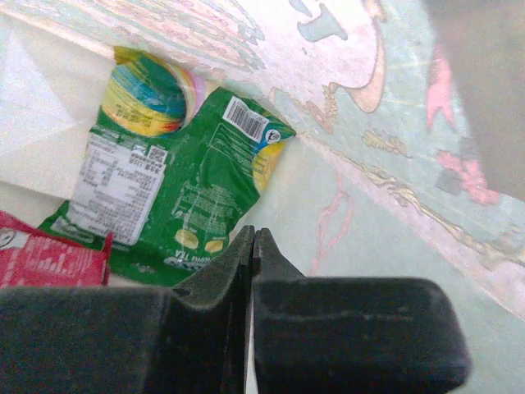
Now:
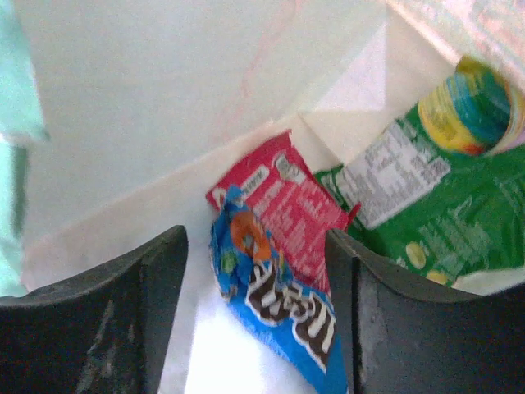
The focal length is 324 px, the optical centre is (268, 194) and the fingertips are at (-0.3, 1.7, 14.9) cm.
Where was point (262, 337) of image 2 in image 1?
out of view
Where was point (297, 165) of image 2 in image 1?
[10, 228]
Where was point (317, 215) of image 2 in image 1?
[64, 269]
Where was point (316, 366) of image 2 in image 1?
out of view
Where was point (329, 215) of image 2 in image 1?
[79, 262]
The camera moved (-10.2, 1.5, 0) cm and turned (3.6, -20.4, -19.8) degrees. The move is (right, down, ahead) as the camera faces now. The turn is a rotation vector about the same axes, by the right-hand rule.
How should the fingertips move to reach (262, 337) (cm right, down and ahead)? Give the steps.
In image 1: out of view, so can't triangulate
Depth by eye ≈ 17.2 cm
Right of the camera = (x - centre x) · depth / focal length = (262 - 268) · 17.2 / 324 = -0.3 cm
Down from the camera = (y - centre y) · depth / focal length = (337 - 194) · 17.2 / 324 = 7.6 cm
Offset = (right, down, depth) - fingertips = (-0.3, 7.6, 17.2) - (-0.3, 1.7, 14.9) = (0.0, 5.9, 2.3) cm
Would the fingertips close on that exact spot? no
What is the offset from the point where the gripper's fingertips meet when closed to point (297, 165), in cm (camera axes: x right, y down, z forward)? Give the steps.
In image 1: (10, 228)
Lens distortion: small
Corrected for the turn = (10, 228) rotated by (-3.6, 20.4, 19.8) degrees = (160, 184)
Shift in x = 160 - 297 = -137 px
Pixels from centre = 160 - 268 = -108 px
Depth = (focal length · move right - pixels from centre · move ahead) / shift = (324 · (-10.2) - (-108) · 0) / (-137) = (-3304.8 - 0) / (-137) = -3304.8 / (-137) = 24.1 cm
Right of the camera = (x - centre x) · depth / focal length = (297 - 268) · 24.1 / 324 = 2.2 cm
Down from the camera = (y - centre y) · depth / focal length = (165 - 194) · 24.1 / 324 = -2.2 cm
Offset = (right, down, depth) - fingertips = (2.2, -2.2, 24.1) - (-0.3, 1.7, 14.9) = (2.5, -3.9, 9.2) cm
Would the fingertips close on that exact spot? no
